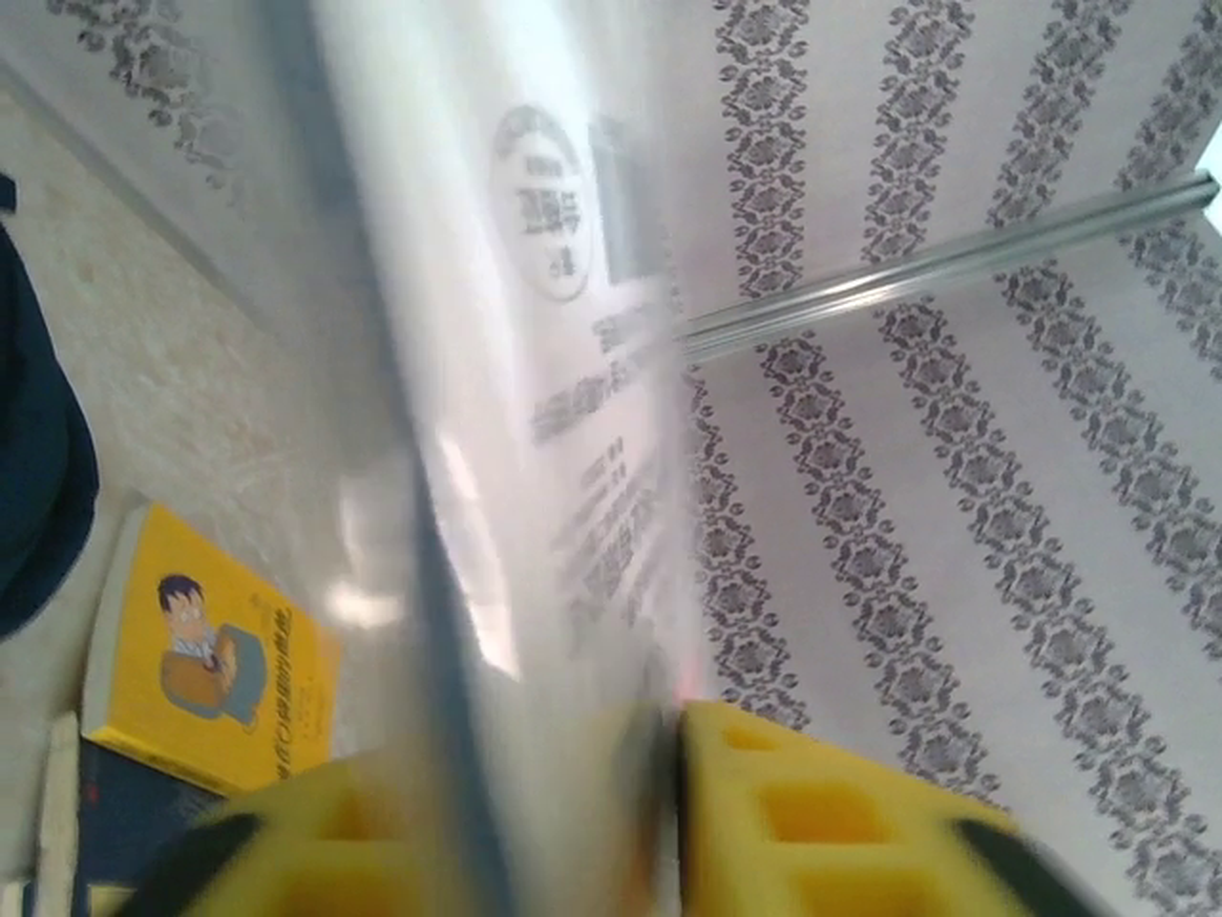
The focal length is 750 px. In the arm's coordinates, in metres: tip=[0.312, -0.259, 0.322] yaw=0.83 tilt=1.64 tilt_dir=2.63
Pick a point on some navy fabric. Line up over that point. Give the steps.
Navy fabric: pixel (48, 467)
Going straight down, the gripper lands: left of the image
Offset right in the image ≈ -0.051 m, after correcting for the viewing angle (in raw pixels, the point is right of the landing spot)
Offset up in the image ≈ 0.212 m
Image right, in the arm's axes = (cos(yaw), sin(yaw)) = (cos(0.83), sin(0.83)) = (0.675, 0.738)
Image up, in the arm's axes = (-sin(yaw), cos(yaw)) = (-0.738, 0.675)
Move = offset right × image right + offset up × image up = -0.051 × (0.675, 0.738) + 0.212 × (-0.738, 0.675) = (-0.191, 0.105) m
Goal = tip + move = (0.312, -0.259) + (-0.191, 0.105) = (0.121, -0.154) m
Distance to move = √((-0.191)² + 0.105²) = 0.218 m
Lined up before the move (within 0.02 m)? 0.218 ≥ 0.02, so no
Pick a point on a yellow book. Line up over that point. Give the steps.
Yellow book: pixel (210, 679)
Going straight down, the gripper lands: left of the image
Offset right in the image ≈ 0.097 m
Offset up in the image ≈ 0.324 m
Image right, in the arm's axes = (cos(yaw), sin(yaw)) = (cos(0.83), sin(0.83)) = (0.675, 0.738)
Image up, in the arm's axes = (-sin(yaw), cos(yaw)) = (-0.738, 0.675)
Move = offset right × image right + offset up × image up = 0.097 × (0.675, 0.738) + 0.324 × (-0.738, 0.675) = (-0.174, 0.290) m
Goal = tip + move = (0.312, -0.259) + (-0.174, 0.290) = (0.138, 0.031) m
Distance to move = √((-0.174)² + 0.290²) = 0.338 m
Lined up before the move (within 0.02 m)? 0.338 ≥ 0.02, so no
